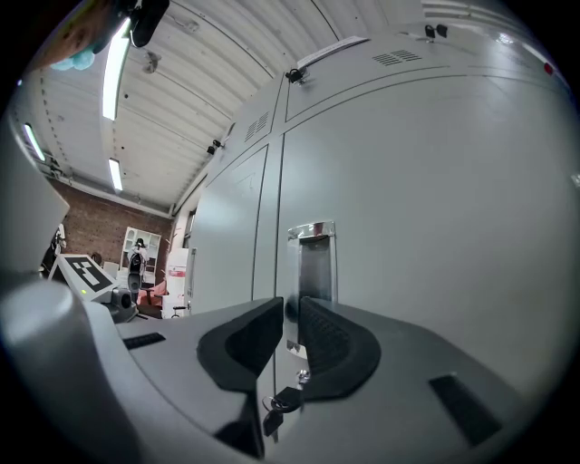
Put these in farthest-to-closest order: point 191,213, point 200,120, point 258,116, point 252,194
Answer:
point 191,213 > point 200,120 > point 258,116 > point 252,194

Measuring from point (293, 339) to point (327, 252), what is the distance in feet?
0.279

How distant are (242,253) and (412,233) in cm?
16.3

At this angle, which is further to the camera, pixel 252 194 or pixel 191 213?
pixel 191 213

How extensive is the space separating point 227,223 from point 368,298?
202 millimetres

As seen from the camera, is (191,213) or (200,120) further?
(191,213)

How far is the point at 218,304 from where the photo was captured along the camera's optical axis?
167 millimetres

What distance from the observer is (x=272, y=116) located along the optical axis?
21.8cm

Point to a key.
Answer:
(277, 399)

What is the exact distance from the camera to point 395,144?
0.081 metres

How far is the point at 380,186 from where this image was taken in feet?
0.275

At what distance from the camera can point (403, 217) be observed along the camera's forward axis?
0.233ft

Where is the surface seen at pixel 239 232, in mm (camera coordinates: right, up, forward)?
(-67, -2, 172)

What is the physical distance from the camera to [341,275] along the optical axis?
100 mm

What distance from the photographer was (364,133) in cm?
9.9

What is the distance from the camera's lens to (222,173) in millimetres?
281

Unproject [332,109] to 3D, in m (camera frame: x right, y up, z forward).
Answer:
(0.050, 0.148, 0.130)

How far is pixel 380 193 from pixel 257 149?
8.03 inches
